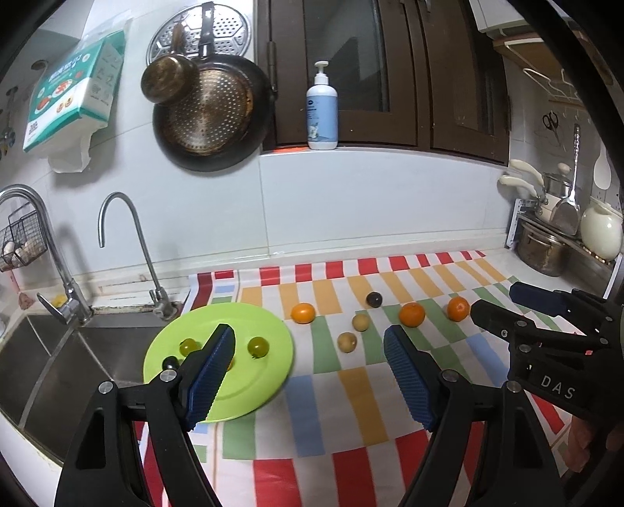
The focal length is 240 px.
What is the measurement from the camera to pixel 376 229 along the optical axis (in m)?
0.51

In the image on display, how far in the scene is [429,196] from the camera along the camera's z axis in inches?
19.27

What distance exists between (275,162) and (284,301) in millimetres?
257

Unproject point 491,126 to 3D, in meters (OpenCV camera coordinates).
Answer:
(0.559, -0.424, 0.479)

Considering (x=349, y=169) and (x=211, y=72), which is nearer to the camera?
(x=211, y=72)

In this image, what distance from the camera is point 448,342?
0.30 metres

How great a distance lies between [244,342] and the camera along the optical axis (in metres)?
0.33

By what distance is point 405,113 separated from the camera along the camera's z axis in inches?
17.83

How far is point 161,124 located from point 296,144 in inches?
10.95

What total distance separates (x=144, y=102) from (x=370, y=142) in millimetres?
492

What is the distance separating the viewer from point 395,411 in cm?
22.4

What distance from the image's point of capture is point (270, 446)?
195mm

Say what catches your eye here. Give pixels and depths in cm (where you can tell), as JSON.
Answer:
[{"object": "lime green plate", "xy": [273, 343], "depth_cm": 31.8}, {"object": "steel sink", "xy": [50, 351]}]

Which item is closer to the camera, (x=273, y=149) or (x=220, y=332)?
(x=220, y=332)

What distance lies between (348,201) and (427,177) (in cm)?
19.8

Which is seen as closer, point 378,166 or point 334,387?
point 334,387

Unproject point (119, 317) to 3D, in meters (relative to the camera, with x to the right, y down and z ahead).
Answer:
(-0.422, 0.117, 0.402)

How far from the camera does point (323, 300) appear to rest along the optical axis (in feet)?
1.40
